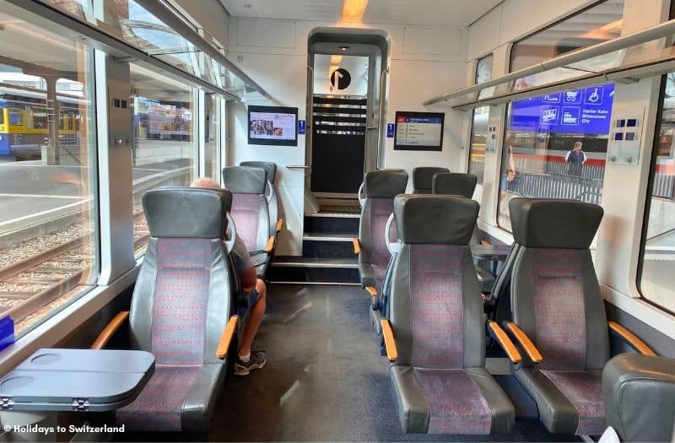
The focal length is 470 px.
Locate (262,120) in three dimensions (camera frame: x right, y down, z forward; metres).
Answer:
(-0.97, -1.32, 6.08)

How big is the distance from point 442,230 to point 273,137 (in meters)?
3.81

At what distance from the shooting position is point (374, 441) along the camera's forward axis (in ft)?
8.67

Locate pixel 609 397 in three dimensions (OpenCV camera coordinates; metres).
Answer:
(0.63, 0.40, 1.08)

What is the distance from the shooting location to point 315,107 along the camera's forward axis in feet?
25.3

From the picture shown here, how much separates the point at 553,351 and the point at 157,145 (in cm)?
330

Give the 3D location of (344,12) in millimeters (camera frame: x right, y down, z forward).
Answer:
(84, -2462, 5496)

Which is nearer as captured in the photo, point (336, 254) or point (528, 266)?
point (528, 266)

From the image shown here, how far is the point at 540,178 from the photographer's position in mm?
4324

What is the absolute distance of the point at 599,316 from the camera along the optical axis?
287 centimetres

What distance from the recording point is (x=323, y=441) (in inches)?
103

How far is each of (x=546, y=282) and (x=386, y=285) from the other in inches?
38.6

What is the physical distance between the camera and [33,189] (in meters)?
2.21

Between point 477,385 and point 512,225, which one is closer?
point 477,385

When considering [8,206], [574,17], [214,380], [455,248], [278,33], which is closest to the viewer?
[8,206]

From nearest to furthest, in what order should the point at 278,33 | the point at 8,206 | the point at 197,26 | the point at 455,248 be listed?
the point at 8,206 → the point at 455,248 → the point at 197,26 → the point at 278,33

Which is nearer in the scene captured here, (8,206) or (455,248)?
(8,206)

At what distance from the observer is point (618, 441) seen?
101 centimetres

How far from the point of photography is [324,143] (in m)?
7.86

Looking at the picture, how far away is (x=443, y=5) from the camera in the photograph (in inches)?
200

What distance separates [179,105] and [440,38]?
3.44m

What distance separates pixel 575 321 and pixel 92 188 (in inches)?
117

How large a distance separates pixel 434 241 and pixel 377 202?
1.99 m
